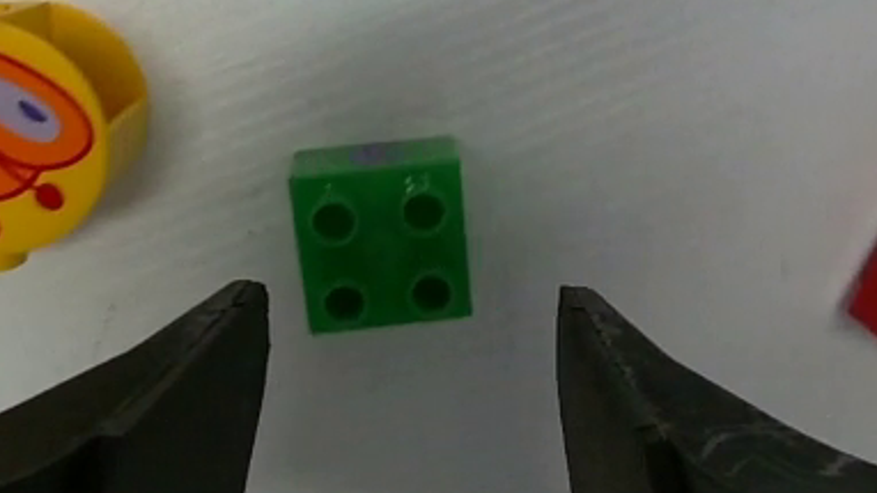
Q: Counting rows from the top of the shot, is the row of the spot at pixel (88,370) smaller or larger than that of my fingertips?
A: Larger
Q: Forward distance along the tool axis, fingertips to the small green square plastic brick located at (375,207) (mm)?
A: About 22 mm
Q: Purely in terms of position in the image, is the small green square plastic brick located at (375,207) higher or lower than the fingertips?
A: Higher
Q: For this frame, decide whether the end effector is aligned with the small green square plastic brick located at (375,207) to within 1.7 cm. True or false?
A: True
